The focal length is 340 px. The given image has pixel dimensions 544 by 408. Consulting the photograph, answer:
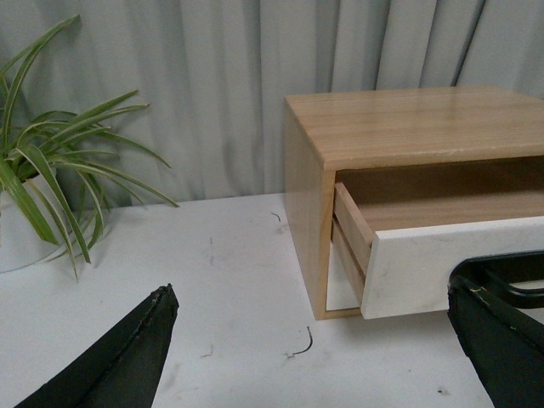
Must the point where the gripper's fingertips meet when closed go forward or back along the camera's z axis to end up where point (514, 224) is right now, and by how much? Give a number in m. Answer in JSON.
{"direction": "forward", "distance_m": 0.120}

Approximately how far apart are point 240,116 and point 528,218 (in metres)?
0.45

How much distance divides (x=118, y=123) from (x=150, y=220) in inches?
6.87

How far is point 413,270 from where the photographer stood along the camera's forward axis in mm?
233

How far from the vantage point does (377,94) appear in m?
0.51

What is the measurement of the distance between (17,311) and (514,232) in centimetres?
54.1

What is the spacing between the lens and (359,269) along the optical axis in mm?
264

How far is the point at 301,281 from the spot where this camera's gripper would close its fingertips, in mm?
377

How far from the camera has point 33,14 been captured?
462 mm

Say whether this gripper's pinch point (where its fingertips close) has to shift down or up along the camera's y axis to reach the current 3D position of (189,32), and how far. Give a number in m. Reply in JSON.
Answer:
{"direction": "up", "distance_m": 0.279}

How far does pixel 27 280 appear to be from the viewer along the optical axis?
47.7 centimetres

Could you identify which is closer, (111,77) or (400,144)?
(400,144)

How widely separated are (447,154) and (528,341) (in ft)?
0.89

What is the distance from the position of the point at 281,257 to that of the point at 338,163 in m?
0.25

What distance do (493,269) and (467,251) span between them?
2.4cm

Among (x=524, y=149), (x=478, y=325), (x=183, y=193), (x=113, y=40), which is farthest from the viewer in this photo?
(x=183, y=193)

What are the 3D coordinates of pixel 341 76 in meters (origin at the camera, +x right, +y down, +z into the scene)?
(0.114, -0.216, 0.552)

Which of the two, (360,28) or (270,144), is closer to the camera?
(360,28)

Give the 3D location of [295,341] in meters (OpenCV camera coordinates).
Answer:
(0.027, 0.150, 0.384)

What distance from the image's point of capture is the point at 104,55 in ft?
1.64

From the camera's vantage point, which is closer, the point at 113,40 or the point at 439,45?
the point at 113,40

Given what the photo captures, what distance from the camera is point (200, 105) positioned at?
55.7cm

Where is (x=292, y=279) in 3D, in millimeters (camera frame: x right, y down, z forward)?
(29, 98, 474)

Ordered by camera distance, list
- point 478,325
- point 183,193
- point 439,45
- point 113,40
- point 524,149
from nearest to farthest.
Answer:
point 478,325 → point 524,149 → point 113,40 → point 439,45 → point 183,193

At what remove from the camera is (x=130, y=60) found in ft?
1.67

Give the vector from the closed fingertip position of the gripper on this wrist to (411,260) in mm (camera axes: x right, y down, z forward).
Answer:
(85, 13, 125)

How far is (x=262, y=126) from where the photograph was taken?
598mm
